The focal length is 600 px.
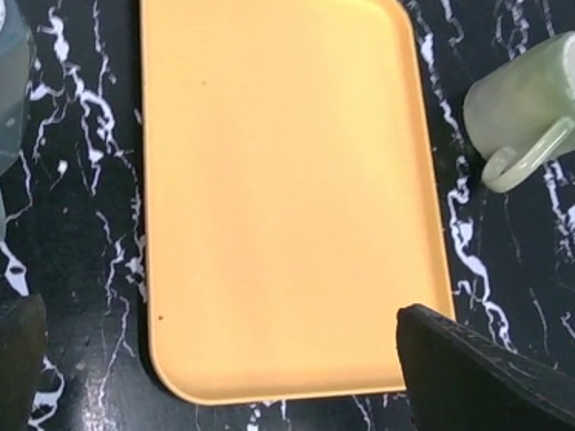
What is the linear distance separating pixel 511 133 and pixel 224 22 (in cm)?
23.5

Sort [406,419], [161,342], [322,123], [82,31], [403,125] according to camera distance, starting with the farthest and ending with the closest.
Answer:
[403,125] → [322,123] → [406,419] → [82,31] → [161,342]

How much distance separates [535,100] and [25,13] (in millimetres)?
355

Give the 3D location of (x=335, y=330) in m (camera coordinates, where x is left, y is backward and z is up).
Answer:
(-0.030, -0.392, -0.075)

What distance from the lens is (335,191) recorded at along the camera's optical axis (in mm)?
423

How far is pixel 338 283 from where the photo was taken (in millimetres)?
403

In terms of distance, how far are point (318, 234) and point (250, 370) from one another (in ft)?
0.34

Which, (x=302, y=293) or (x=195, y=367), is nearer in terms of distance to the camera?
(x=195, y=367)

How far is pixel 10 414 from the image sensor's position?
11.8 cm

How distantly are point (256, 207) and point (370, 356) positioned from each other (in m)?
0.12

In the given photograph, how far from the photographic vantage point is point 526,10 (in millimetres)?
598

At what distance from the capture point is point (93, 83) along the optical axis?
360 millimetres

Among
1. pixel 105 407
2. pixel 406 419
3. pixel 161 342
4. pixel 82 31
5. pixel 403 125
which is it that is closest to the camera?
pixel 105 407

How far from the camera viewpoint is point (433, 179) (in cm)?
46.3

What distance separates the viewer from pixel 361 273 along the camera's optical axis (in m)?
0.41

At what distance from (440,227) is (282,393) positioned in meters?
0.17

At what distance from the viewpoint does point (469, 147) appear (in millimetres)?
506

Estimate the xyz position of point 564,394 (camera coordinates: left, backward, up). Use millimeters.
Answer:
(-41, -92, -27)

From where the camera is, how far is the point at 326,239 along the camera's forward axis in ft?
1.34

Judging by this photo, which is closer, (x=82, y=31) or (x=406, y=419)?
(x=82, y=31)

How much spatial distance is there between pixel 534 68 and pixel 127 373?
14.07 inches

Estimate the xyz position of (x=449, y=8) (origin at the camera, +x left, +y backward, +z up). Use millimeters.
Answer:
(-140, -544, 180)

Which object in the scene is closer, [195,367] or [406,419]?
[195,367]
